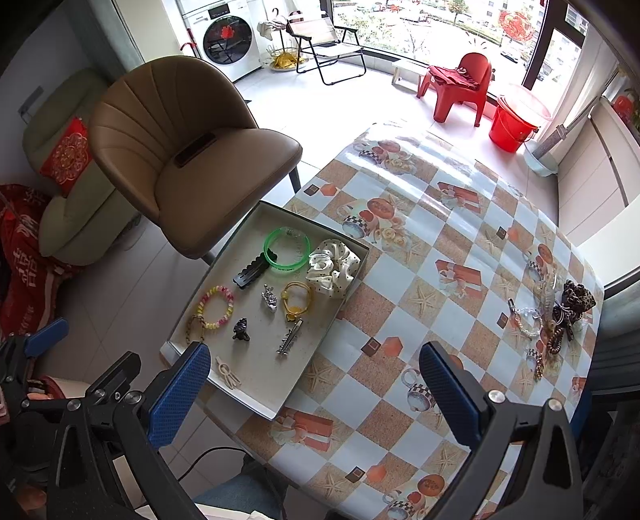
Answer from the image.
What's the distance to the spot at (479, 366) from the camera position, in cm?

31.7 centimetres.

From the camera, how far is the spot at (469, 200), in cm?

43.7 centimetres.

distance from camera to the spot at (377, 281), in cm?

38.8 centimetres.

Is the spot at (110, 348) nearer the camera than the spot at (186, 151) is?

No.

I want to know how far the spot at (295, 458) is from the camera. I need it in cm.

27.8 centimetres.

